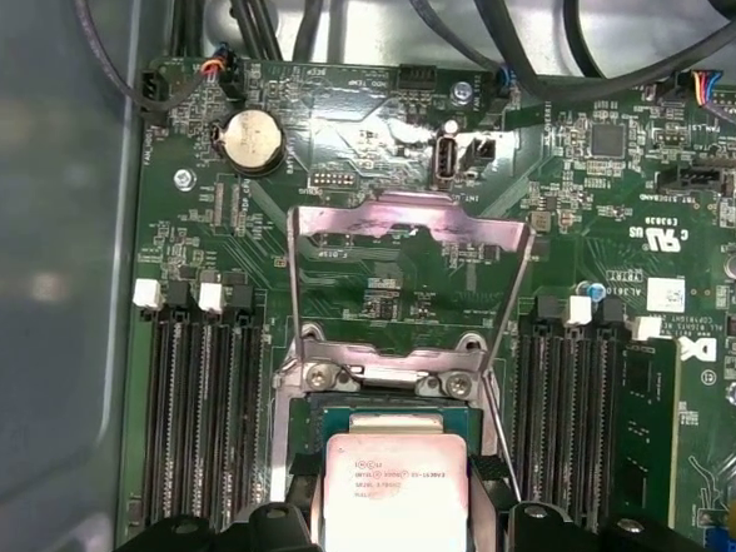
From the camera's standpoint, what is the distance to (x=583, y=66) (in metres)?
0.18

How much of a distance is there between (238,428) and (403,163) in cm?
10.9

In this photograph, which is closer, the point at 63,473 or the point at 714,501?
the point at 63,473

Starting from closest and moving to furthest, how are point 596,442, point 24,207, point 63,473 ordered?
point 24,207
point 63,473
point 596,442

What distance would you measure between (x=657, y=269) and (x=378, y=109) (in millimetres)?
114

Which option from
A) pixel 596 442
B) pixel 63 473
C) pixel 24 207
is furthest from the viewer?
pixel 596 442

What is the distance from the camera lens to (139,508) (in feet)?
0.55

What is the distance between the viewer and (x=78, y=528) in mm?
153

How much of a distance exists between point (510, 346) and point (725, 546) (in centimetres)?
9.5

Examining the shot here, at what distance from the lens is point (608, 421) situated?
0.17 metres

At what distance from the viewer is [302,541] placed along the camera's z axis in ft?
0.30

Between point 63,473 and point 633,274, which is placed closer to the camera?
point 63,473

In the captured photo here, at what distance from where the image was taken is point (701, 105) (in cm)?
15.9

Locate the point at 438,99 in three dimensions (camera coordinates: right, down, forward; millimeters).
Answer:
(25, -63, 176)

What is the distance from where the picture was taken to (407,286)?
173mm

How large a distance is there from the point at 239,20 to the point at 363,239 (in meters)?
0.10

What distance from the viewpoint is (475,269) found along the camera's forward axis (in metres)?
0.17

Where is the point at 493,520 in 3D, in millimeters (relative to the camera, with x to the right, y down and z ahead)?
(29, 56, 113)

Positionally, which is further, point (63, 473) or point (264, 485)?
point (264, 485)

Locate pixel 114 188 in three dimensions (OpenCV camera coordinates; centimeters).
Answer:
(-8.5, -2.9, 16.6)

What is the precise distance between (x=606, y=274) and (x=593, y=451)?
6.1 cm

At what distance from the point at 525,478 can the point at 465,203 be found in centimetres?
9.8

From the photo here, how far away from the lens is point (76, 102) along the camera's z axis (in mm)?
142
